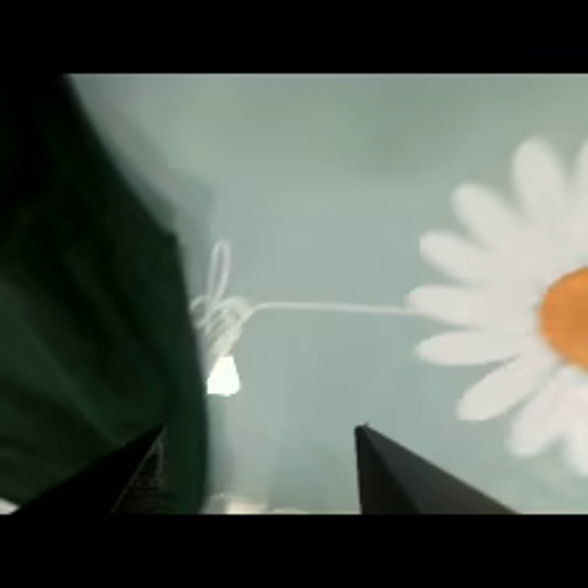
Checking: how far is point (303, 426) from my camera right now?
0.281 m.

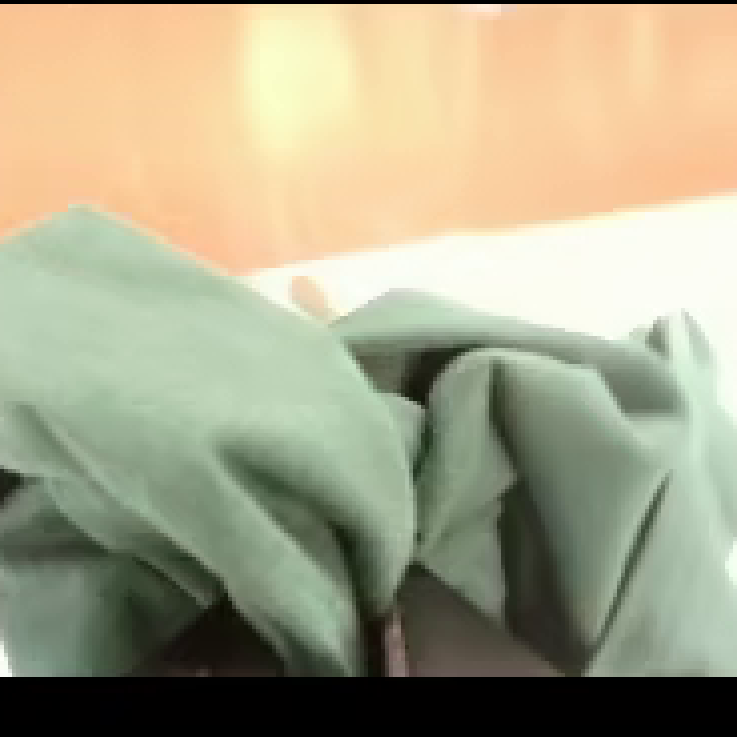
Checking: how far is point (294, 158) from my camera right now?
0.624 m.

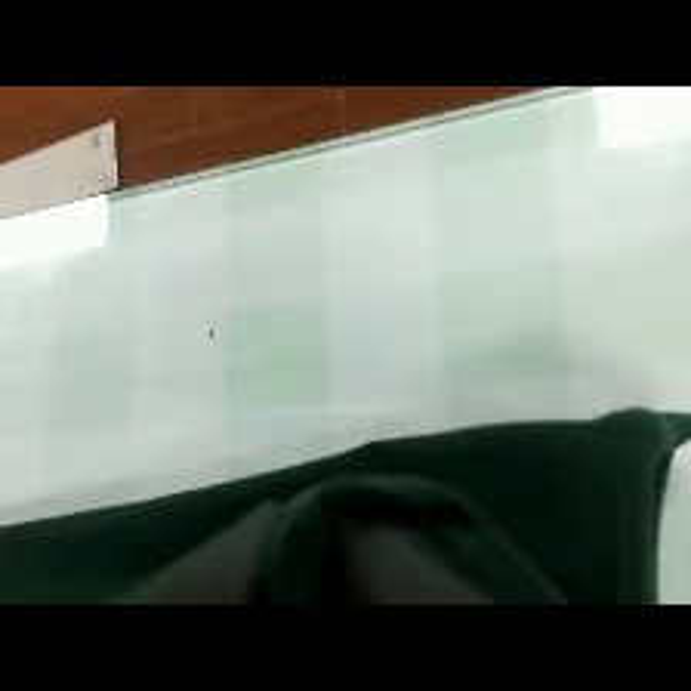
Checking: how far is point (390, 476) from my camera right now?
0.233 m.

